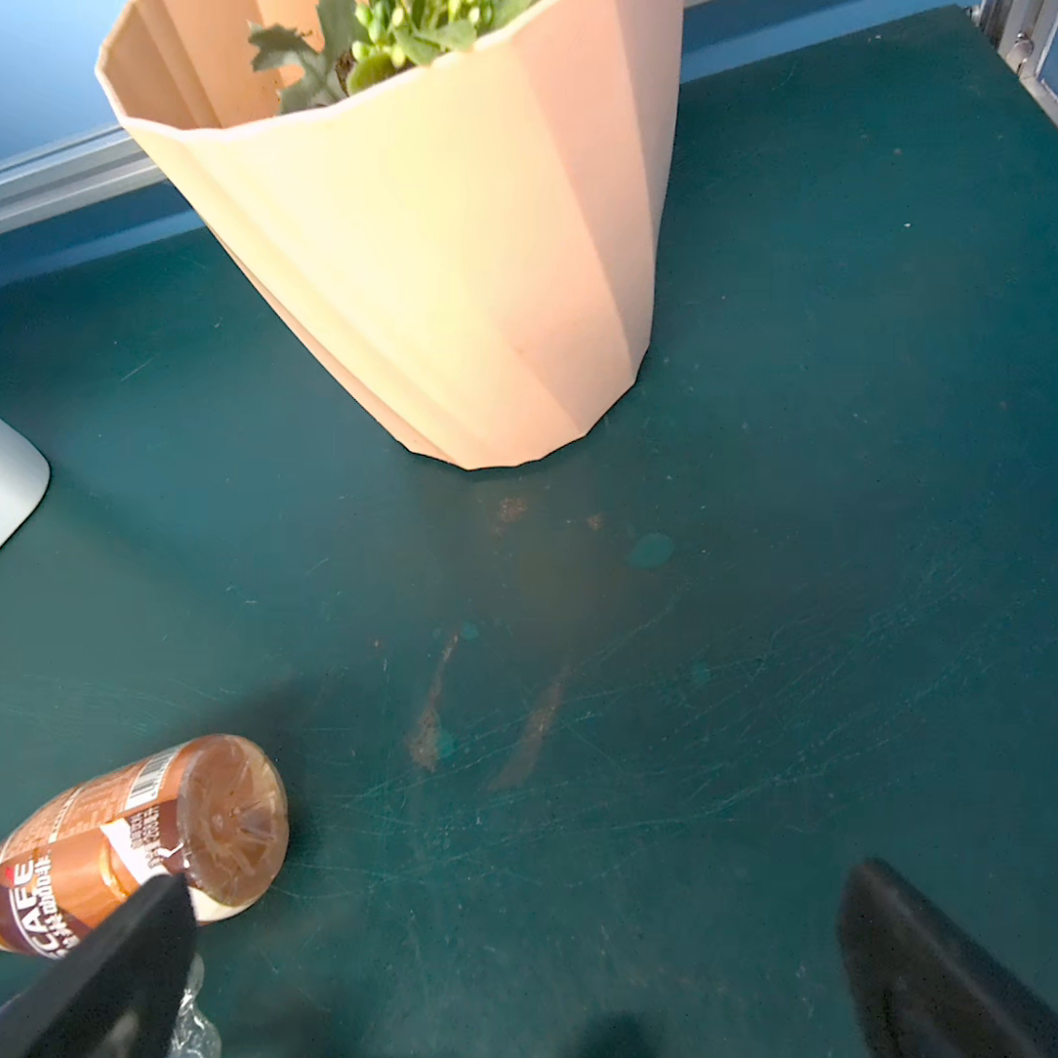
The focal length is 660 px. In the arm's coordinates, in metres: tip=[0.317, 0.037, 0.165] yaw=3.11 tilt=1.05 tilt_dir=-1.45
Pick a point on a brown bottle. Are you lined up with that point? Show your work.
Brown bottle: at (192, 809)
Going straight down, the gripper lands at: (603, 950)
Gap right in the image ≈ -0.122 m
Gap up in the image ≈ 0.037 m
Image right, in the arm's axes = (cos(yaw), sin(yaw)) = (cos(3.11), sin(3.11)) = (-1.000, 0.032)
Image up, in the arm's axes = (-sin(yaw), cos(yaw)) = (-0.032, -1.000)
Move = gap right × image right + gap up × image up = -0.122 × (-1.000, 0.032) + 0.037 × (-0.032, -1.000) = (0.121, -0.041) m
Target = tip + move = (0.317, 0.037) + (0.121, -0.041) = (0.438, -0.004) m
Length of the move = √(0.121² + (-0.041)²) = 0.128 m
Lined up (within 0.02 m)? 0.128 ≥ 0.02, so no
